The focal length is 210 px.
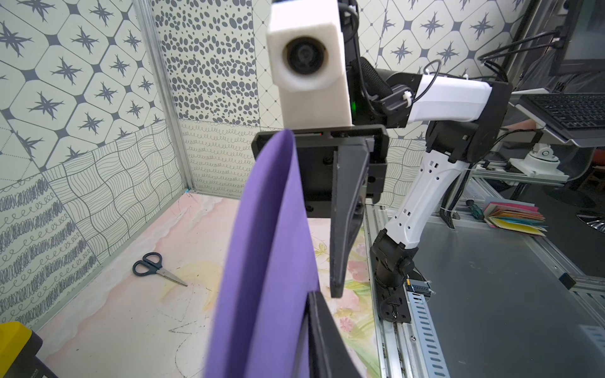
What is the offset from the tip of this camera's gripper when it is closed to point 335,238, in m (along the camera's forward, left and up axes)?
(0.017, -0.019, 0.024)

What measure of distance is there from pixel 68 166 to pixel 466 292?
102.4 centimetres

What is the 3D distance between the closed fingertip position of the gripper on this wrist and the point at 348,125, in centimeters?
11.7

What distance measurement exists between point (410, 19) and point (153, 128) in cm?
84.5

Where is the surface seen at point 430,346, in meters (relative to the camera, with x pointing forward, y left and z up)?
(0.444, -0.278, -0.318)

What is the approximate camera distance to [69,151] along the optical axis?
50.4 centimetres

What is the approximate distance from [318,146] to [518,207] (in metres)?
0.961

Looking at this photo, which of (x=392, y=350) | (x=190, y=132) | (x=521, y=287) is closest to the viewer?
(x=392, y=350)

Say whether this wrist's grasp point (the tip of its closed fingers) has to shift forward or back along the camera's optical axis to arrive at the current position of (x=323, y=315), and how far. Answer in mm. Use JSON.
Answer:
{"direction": "back", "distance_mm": 19}

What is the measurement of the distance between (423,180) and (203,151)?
77.8 centimetres

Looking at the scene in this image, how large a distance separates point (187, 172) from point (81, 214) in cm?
39.5

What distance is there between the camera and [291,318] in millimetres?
65

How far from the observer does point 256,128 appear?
763 mm

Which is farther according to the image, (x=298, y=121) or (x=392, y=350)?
(x=392, y=350)

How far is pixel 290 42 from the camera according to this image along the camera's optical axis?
100 millimetres

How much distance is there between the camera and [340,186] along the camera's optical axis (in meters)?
0.125

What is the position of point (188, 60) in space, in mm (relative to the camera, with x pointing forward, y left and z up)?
(699, 361, 381)

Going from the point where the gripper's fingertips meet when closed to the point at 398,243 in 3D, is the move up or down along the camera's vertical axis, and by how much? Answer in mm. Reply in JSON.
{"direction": "down", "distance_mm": 74}

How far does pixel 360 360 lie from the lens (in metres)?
0.424

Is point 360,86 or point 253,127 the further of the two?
point 253,127

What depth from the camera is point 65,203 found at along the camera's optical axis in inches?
19.87

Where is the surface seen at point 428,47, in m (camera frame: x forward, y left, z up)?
(0.563, -0.346, 0.341)

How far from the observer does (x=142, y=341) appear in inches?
17.24

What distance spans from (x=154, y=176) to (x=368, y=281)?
78.1cm

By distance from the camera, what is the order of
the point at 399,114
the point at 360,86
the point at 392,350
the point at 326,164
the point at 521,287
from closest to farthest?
1. the point at 326,164
2. the point at 360,86
3. the point at 399,114
4. the point at 392,350
5. the point at 521,287

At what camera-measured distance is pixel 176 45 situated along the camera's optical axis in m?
0.685

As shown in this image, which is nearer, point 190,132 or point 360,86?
point 360,86
